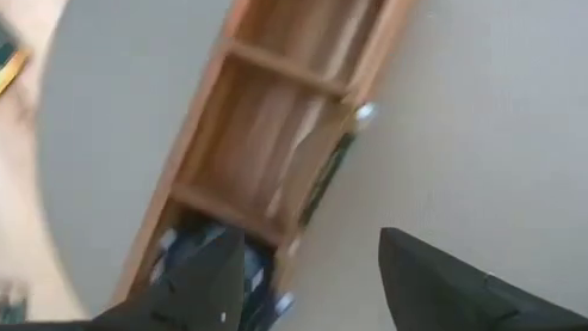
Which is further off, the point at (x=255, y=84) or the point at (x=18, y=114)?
point at (x=18, y=114)
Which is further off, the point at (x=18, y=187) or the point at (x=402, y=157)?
point at (x=18, y=187)
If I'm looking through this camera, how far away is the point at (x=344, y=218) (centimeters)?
22.7
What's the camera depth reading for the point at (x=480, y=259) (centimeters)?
21.4
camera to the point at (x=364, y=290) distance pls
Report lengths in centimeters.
22.4
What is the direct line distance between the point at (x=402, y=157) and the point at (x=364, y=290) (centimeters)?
8.0
